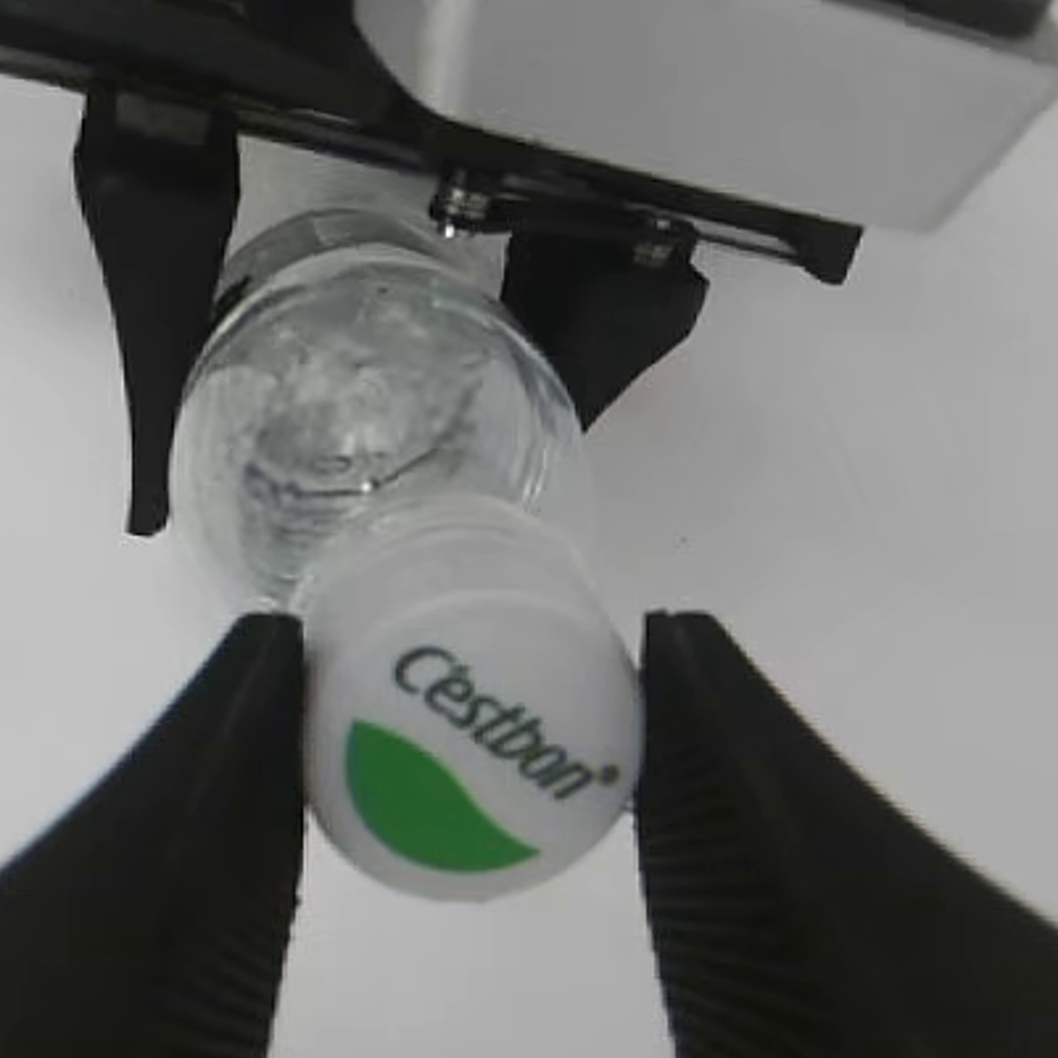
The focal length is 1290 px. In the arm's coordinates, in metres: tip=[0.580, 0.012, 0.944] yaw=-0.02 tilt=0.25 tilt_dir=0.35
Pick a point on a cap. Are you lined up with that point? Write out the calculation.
Cap: at (468, 750)
Going straight down, the gripper lands at: (476, 713)
Gap right in the picture ≈ -0.002 m
Gap up in the picture ≈ -0.001 m
Picture right, in the arm's axes = (cos(yaw), sin(yaw)) = (cos(-0.02), sin(-0.02)) = (1.000, -0.020)
Picture up, in the arm's axes = (-sin(yaw), cos(yaw)) = (0.020, 1.000)
Move = gap right × picture right + gap up × picture up = -0.002 × (1.000, -0.020) + (-0.001) × (0.020, 1.000) = (-0.002, -0.001) m
Target = tip + move = (0.580, 0.012) + (-0.002, -0.001) = (0.578, 0.011) m
Distance to move = √((-0.002)² + (-0.001)²) = 0.002 m
Lined up (within 0.02 m)? 0.002 < 0.02, so yes
